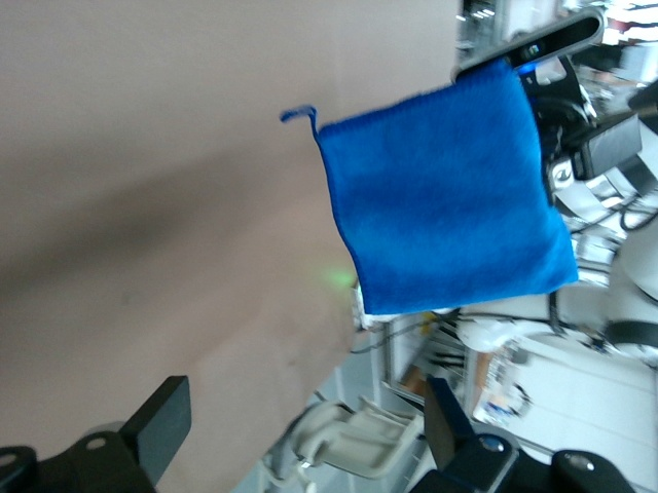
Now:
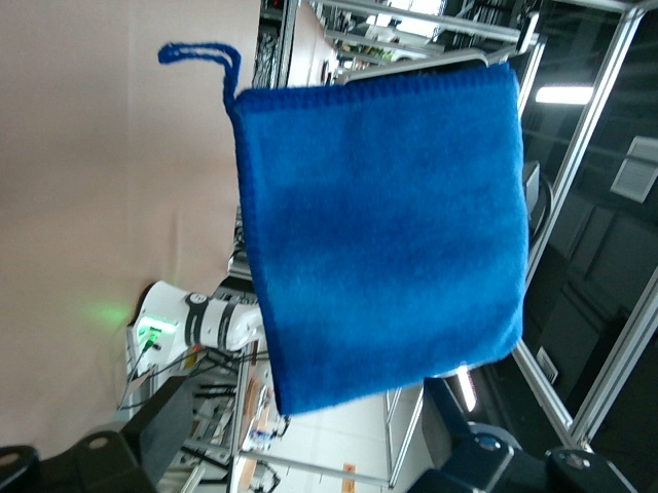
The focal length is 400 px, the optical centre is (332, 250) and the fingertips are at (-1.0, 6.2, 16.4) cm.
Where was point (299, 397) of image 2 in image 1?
[374, 303]
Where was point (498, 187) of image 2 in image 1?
[499, 157]
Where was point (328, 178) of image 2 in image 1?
[378, 167]
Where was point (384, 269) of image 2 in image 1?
[414, 222]
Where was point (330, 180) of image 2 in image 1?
[379, 168]
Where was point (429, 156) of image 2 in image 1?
[437, 145]
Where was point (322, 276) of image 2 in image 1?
[374, 227]
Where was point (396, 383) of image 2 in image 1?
[446, 303]
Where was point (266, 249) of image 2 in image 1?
[342, 212]
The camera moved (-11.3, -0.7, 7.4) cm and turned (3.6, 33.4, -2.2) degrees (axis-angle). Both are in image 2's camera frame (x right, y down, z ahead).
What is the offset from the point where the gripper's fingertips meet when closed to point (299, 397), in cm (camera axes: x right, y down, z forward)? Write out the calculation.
Same point in image 1: (374, 303)
Lens distortion: small
Without the rotation = (374, 303) rotated by (-3.6, -33.4, 2.2) degrees = (121, 335)
Disparity in x = 121 − 299 = -178 px
Pixels from centre = 121 − 332 = -211 px
Depth = (focal length × move right − pixels from centre × move ahead) / disparity = (400 × (-11.3) − (-211) × 7.4) / (-178) = (-4520 − (-1561.4)) / (-178) = -2958.6 / (-178) = 16.6 cm
Right of the camera = (x − centre x) × depth / focal length = (299 − 332) × 16.6 / 400 = -1.4 cm
Down from the camera = (y − centre y) × depth / focal length = (397 − 250) × 16.6 / 400 = 6.1 cm
From the fingertips = (right, down, depth) − fingertips = (-1.4, 6.1, 16.6) − (-1.0, 6.2, 16.4) = (-0.4, -0.1, 0.2) cm
If I closed now, would that point be between the fingertips? yes
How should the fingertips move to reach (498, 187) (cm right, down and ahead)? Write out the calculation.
Same point in image 1: (499, 157)
Lens distortion: small
Without the rotation = (499, 157) rotated by (-3.6, -33.4, 2.2) degrees = (258, 190)
Disparity in x = 258 − 498 = -240 px
Pixels from centre = 258 − 332 = -74 px
Depth = (focal length × move right − pixels from centre × move ahead) / disparity = (400 × (-11.3) − (-74) × 7.4) / (-240) = (-4520 − (-547.6)) / (-240) = -3972.4 / (-240) = 16.6 cm
Right of the camera = (x − centre x) × depth / focal length = (498 − 332) × 16.6 / 400 = 6.9 cm
Down from the camera = (y − centre y) × depth / focal length = (187 − 250) × 16.6 / 400 = -2.6 cm
From the fingertips = (right, down, depth) − fingertips = (6.9, -2.6, 16.6) − (-1.0, 6.2, 16.4) = (7.9, -8.8, 0.2) cm
If I closed now, would that point be between the fingertips? no
